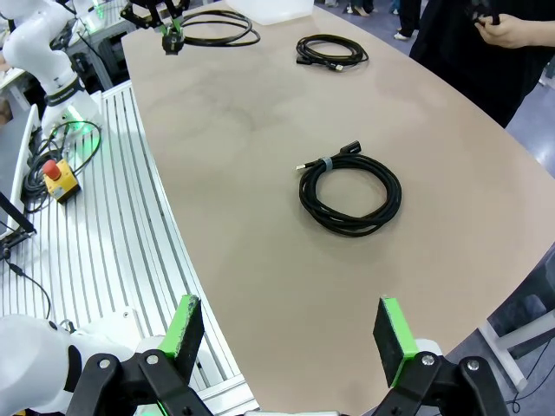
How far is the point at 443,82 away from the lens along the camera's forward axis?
0.564m

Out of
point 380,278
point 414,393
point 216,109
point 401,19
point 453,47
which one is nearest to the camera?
point 414,393

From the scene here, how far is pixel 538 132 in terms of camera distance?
1.686 metres

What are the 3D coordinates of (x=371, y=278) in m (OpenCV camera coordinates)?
(0.109, 0.075, 0.352)

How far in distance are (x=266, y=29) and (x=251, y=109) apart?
0.365 metres

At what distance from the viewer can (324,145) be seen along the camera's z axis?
476 mm

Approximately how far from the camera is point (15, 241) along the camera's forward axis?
0.555m

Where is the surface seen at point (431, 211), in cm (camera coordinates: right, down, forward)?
(21.0, -0.6, 39.5)

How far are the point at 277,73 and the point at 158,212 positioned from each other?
379mm

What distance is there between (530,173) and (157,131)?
2.225 feet

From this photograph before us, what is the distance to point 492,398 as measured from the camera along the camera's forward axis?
0.064 m

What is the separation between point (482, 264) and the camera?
343 millimetres

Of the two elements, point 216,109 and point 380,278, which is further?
point 216,109

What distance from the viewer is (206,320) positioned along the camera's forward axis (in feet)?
1.600

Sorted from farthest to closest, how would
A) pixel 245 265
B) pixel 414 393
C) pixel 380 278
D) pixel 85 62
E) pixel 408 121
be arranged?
1. pixel 85 62
2. pixel 408 121
3. pixel 245 265
4. pixel 380 278
5. pixel 414 393

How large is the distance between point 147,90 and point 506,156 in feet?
2.424

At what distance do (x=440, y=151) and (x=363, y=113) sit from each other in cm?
14.6

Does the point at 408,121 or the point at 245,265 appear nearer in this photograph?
the point at 245,265

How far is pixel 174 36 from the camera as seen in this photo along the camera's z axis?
42.5cm

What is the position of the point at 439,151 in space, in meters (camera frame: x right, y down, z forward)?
(0.260, -0.103, 0.454)

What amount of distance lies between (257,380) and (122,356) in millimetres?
236

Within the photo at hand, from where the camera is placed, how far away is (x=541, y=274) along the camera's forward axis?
0.777 meters

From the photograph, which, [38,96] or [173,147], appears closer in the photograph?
[173,147]
